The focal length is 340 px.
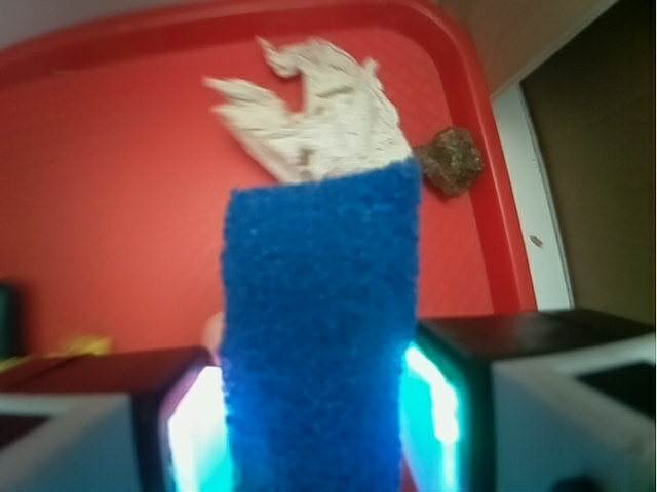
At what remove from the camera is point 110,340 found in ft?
0.66

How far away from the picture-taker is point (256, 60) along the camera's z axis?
0.22 metres

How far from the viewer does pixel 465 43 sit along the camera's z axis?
21.3 cm

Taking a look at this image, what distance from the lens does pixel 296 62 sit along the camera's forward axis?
0.21m

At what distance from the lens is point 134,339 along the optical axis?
0.663 feet

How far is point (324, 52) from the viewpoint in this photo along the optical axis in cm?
21.6
